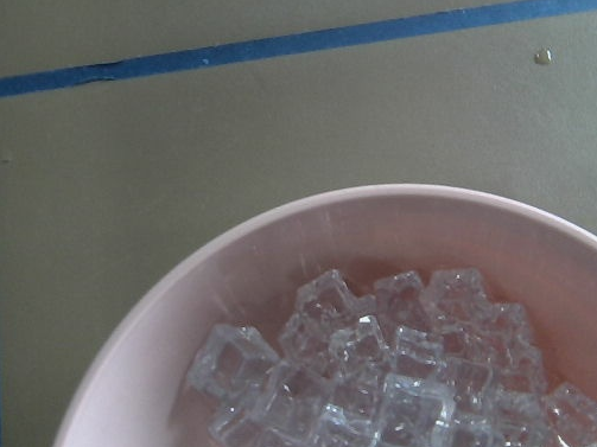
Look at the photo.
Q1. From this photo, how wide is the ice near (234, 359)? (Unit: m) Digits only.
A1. 0.026

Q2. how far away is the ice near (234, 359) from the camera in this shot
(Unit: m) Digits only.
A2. 0.209

